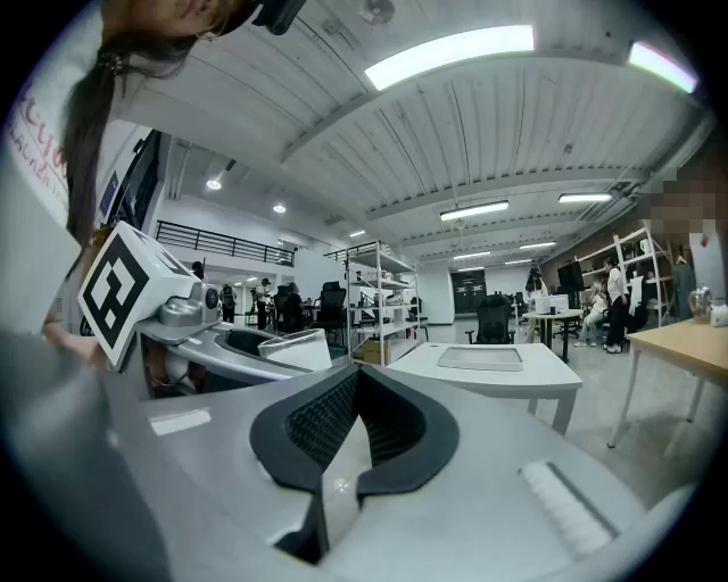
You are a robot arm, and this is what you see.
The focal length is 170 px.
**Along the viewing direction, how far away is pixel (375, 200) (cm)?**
249.3 cm

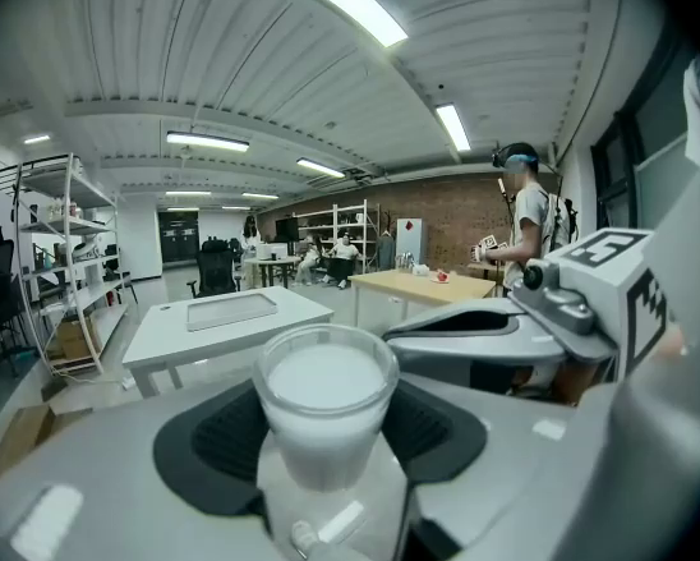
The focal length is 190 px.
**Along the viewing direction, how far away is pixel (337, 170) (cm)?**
315.5 cm

